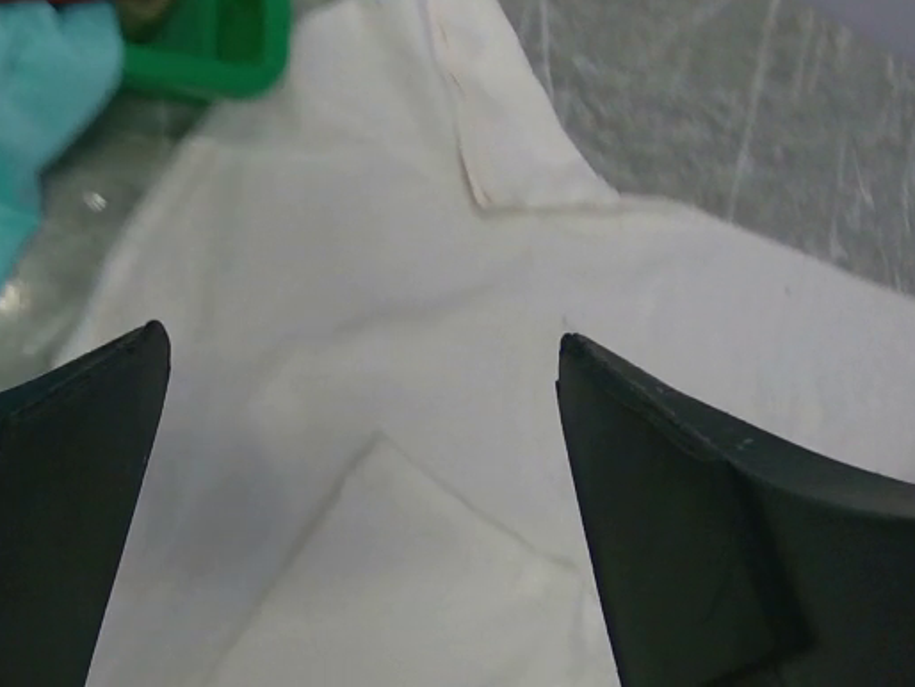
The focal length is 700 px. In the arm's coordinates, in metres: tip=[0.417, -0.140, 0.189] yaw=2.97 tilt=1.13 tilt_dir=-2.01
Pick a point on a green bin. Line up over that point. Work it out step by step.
Green bin: pixel (257, 2)
Going straight down, the gripper lands at: (179, 365)
Offset right in the picture ≈ 0.008 m
Offset up in the picture ≈ 0.140 m
Picture right, in the arm's axes = (cos(yaw), sin(yaw)) = (cos(2.97), sin(2.97)) = (-0.985, 0.171)
Picture up, in the arm's axes = (-sin(yaw), cos(yaw)) = (-0.171, -0.985)
Move = offset right × picture right + offset up × picture up = 0.008 × (-0.985, 0.171) + 0.140 × (-0.171, -0.985) = (-0.032, -0.137) m
Target = tip + move = (0.417, -0.140) + (-0.032, -0.137) = (0.385, -0.277) m
Length of the move = √((-0.032)² + (-0.137)²) = 0.141 m
Lined up already (within 0.02 m)? 0.141 ≥ 0.02, so no
